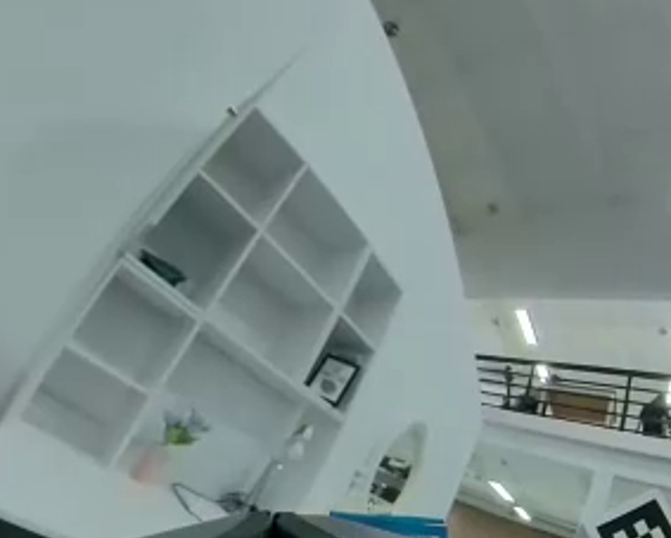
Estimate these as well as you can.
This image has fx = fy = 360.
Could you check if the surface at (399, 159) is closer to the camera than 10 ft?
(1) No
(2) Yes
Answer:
2
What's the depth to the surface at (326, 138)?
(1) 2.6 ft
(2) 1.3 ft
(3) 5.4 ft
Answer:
3
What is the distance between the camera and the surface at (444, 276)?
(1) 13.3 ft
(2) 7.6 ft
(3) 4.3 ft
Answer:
2
